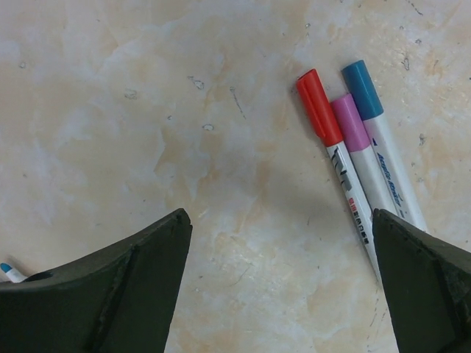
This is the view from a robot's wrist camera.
need to line the fingers up with the red cap at <313, 97>, which way, left or right? Answer in JSON.
=> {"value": "right"}
How far would my fingertips travel in a straight line to get to the purple cap at <344, 107>? In cm, please. Answer in JSON.
=> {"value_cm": 6.9}
Does the blue cap at <359, 82> lie left or right of the jaws? Answer in JSON.
=> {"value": "right"}
